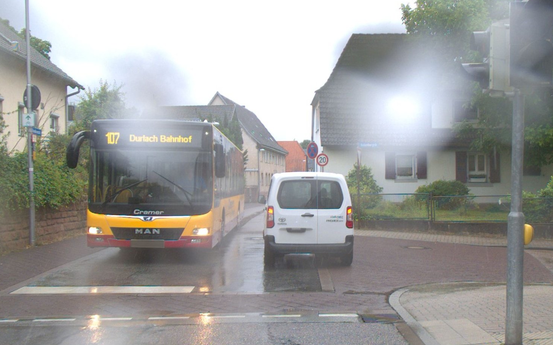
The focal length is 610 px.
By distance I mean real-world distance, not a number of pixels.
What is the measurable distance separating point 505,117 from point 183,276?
16954 mm

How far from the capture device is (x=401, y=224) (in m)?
19.8

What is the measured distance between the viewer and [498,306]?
7.73 m

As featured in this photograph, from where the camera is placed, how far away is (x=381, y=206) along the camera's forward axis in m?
23.9

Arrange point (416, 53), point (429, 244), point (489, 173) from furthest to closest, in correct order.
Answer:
point (489, 173) → point (416, 53) → point (429, 244)

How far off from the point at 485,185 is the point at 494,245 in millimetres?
13134

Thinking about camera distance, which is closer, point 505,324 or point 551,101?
point 505,324

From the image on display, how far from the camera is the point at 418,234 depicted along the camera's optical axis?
1865cm

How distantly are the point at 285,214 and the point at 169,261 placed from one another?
264 centimetres

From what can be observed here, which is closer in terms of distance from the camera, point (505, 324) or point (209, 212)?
point (505, 324)

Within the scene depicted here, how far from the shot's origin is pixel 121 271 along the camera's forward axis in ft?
40.1

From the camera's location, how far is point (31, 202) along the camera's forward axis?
48.8 ft

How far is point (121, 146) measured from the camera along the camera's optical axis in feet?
40.9

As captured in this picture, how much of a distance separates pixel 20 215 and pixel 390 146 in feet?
61.2

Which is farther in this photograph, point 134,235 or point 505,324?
point 134,235

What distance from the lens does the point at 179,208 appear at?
488 inches

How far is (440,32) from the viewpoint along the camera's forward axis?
601 centimetres

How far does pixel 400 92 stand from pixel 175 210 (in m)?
21.7

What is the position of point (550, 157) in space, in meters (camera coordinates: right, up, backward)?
(12.27, 0.64, -26.49)

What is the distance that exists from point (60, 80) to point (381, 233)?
1901cm

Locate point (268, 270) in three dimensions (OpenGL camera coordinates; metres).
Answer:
(-0.14, -1.76, -11.48)

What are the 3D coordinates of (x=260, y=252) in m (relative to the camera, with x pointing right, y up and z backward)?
(-0.30, -1.45, -11.52)

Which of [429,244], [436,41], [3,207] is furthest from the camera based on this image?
[429,244]
